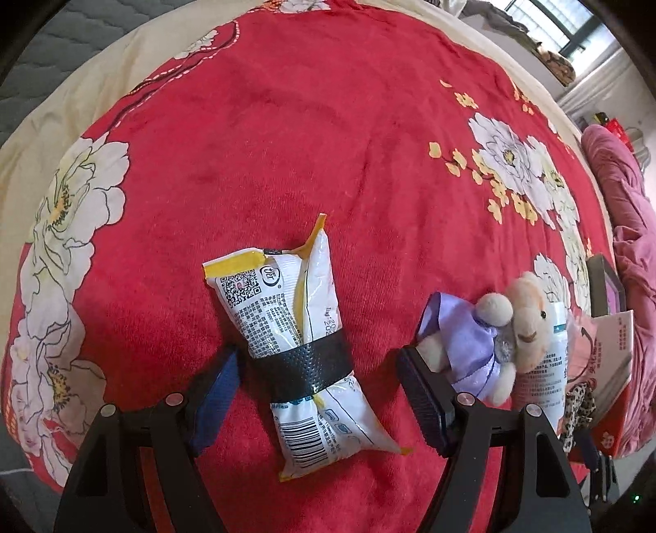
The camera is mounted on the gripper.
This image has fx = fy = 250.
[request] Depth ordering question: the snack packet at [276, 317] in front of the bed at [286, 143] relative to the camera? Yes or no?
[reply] yes
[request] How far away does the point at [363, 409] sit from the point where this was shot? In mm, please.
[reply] 94 mm
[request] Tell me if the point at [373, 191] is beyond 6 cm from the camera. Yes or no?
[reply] yes
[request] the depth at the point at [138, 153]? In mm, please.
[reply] 109 mm
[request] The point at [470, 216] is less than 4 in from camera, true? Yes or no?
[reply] no
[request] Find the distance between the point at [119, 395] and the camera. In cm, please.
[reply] 7.9 cm
